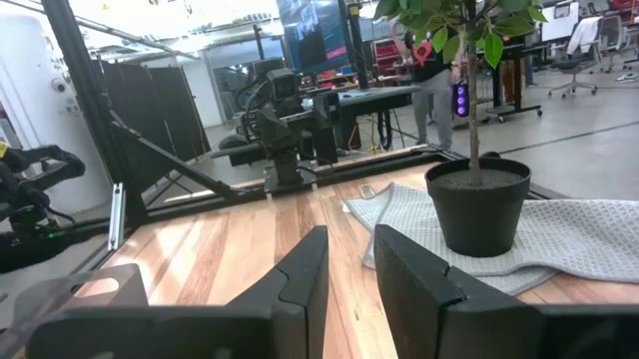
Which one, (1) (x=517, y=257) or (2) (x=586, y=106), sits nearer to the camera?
(1) (x=517, y=257)

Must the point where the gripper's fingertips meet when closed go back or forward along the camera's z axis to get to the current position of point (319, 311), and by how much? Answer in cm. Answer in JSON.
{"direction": "back", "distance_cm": 3.3}

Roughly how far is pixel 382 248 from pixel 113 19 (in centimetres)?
557.6

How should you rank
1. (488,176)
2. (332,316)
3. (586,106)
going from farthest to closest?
(586,106) > (488,176) > (332,316)

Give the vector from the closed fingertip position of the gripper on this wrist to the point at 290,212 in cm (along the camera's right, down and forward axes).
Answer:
(-7.1, 4.4, 54.3)

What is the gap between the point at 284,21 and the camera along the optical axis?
4.603ft

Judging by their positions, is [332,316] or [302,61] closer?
[332,316]

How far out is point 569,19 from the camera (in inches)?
188.93

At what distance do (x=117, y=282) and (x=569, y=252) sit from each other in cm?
52.6

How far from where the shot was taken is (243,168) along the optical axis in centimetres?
112.5

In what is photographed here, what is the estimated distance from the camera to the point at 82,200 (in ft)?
12.131

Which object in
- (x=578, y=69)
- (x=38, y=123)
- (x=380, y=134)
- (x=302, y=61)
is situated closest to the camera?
(x=302, y=61)

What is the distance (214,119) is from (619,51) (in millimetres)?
6239

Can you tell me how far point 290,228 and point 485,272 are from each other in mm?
325

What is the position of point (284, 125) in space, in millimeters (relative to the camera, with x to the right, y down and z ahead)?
(-66, -102, 588)

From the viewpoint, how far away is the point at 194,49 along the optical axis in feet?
15.296

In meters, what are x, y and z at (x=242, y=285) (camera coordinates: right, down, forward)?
(-0.106, 0.141, 0.439)

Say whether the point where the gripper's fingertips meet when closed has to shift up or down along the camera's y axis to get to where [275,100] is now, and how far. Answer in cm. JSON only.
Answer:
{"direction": "up", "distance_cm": 16.9}

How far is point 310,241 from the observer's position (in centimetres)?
9.1

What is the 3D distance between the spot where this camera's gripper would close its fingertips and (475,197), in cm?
29.8

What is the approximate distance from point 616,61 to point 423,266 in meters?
7.083

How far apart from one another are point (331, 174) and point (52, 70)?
4324 millimetres

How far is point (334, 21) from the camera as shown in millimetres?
1010

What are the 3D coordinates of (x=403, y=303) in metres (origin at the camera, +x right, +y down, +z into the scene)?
(0.020, 0.030, 0.079)

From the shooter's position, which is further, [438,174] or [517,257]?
[438,174]

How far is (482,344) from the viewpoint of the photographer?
0.047 meters

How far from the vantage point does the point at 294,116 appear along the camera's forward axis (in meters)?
0.610
